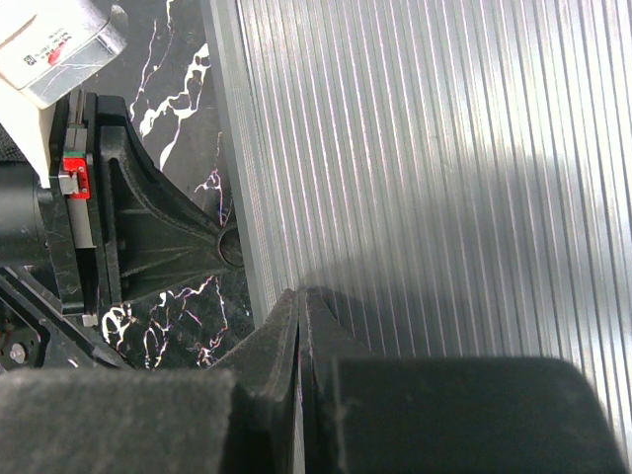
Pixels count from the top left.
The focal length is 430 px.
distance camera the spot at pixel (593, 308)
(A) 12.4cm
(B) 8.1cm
(A) 12.4cm
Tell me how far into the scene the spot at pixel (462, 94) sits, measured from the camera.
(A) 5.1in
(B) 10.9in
(A) 5.1in
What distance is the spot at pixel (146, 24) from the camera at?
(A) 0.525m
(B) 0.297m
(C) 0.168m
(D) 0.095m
(B) 0.297m
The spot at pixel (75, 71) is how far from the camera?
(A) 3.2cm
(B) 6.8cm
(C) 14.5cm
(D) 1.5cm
(C) 14.5cm
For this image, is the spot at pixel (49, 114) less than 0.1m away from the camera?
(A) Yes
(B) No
(B) No
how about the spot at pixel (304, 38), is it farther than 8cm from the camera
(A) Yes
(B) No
(A) Yes
